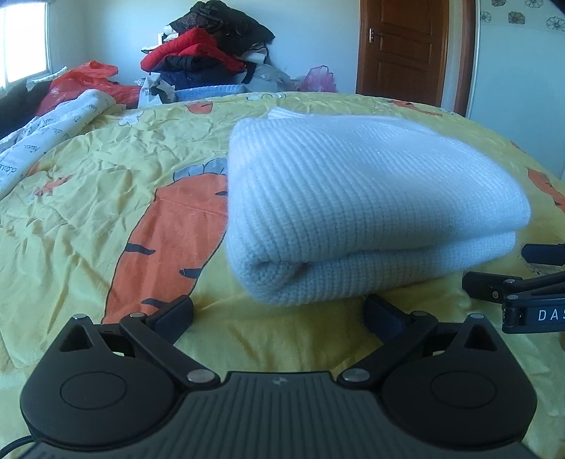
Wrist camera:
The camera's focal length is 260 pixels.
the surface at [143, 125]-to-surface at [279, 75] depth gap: 124 cm.
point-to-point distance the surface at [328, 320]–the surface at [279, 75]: 193 cm.
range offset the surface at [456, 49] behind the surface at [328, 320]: 140 cm.
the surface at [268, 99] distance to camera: 56 cm.
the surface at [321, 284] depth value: 12 cm.
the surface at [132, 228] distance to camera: 18 cm.
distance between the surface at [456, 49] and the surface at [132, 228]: 277 cm.
